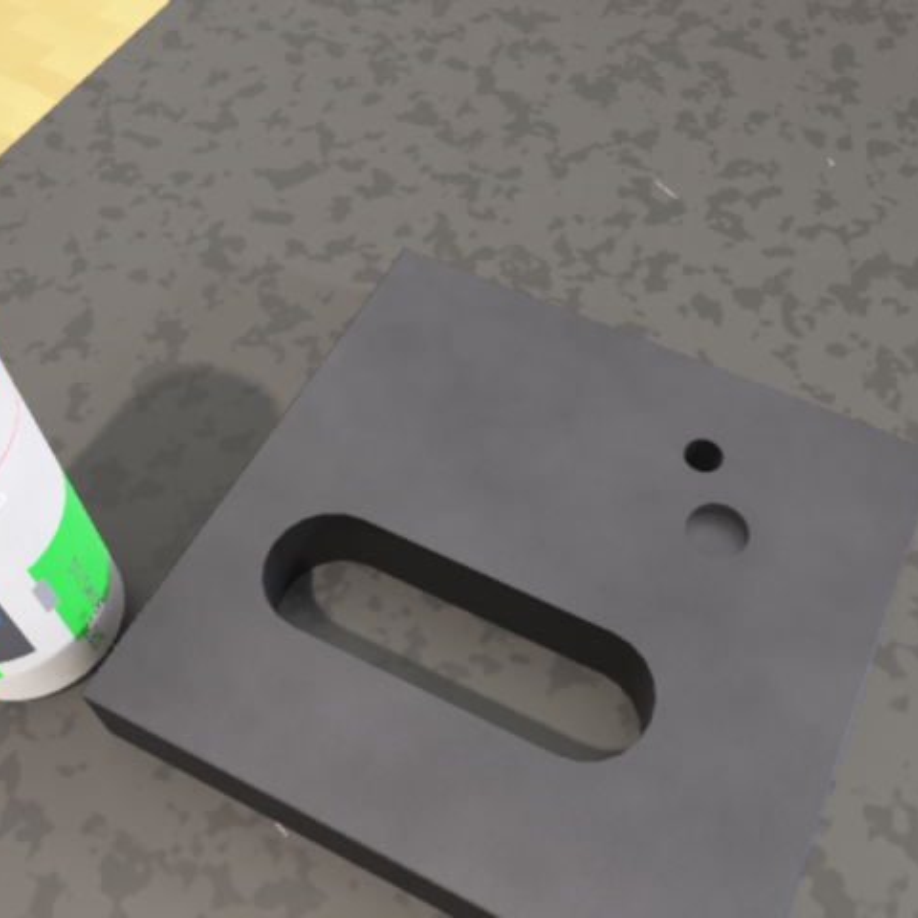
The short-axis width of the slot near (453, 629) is 3.7 centimeters.
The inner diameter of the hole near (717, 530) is 1.8 centimeters.
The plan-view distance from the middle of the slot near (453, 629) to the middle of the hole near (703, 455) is 9.1 centimeters.
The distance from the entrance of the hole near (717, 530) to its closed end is 0.5 centimeters.
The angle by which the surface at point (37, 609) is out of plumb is 0°.
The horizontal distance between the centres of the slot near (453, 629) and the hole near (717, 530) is 7.9 centimeters.
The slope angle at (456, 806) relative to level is 0°.
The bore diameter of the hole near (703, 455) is 1.2 centimeters.
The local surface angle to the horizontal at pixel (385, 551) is 90°.
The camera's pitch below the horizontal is 57°.
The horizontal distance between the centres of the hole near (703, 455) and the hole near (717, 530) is 2.5 centimeters.
